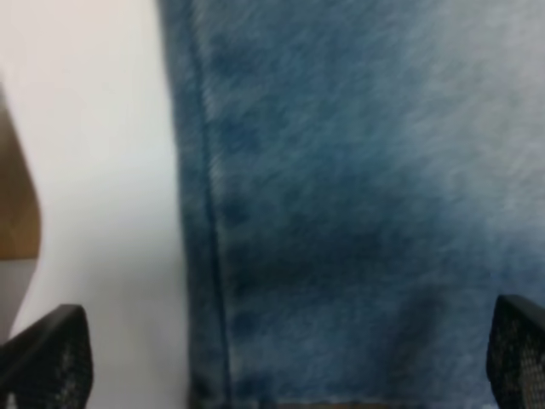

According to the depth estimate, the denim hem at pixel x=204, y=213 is thirteen centimetres from the camera.
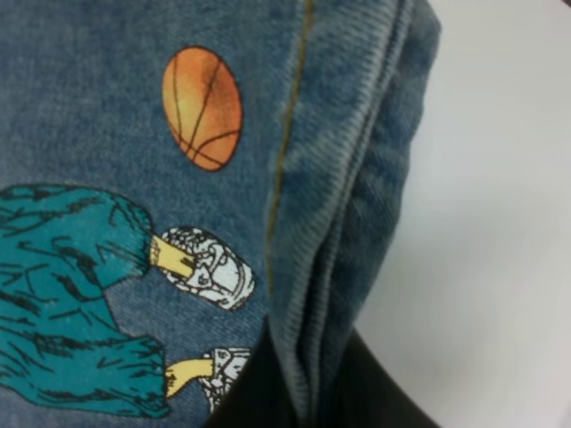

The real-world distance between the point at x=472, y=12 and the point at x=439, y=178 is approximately eight centimetres.
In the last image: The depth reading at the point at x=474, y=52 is twenty-seven centimetres.
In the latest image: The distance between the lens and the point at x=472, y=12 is twenty-six centimetres.
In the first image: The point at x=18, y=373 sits eight centimetres from the camera.
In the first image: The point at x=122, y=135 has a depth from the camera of twelve centimetres.
